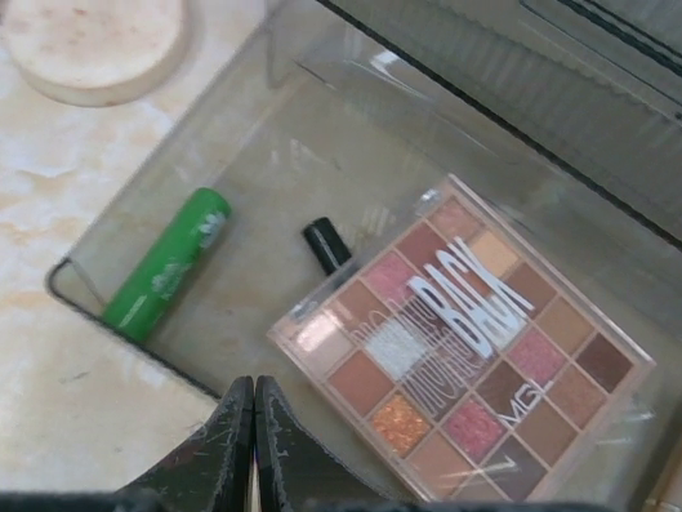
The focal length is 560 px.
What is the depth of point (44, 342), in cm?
22.7
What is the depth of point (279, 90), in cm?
26.7
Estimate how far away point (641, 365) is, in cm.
20.3
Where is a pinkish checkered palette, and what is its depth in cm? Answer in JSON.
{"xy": [466, 360], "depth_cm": 19.5}
